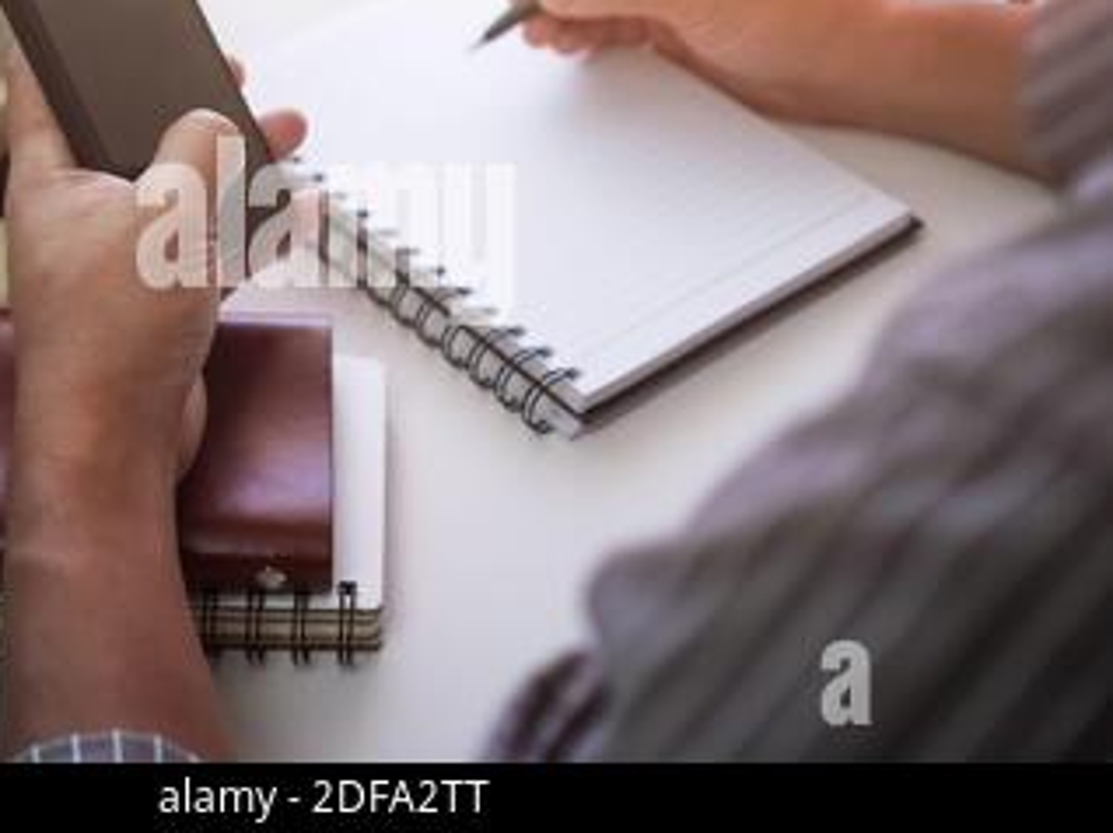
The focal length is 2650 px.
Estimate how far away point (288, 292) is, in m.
0.93
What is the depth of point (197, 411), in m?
0.85
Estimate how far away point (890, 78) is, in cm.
98.5
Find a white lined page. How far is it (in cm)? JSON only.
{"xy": [582, 169], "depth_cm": 94.7}
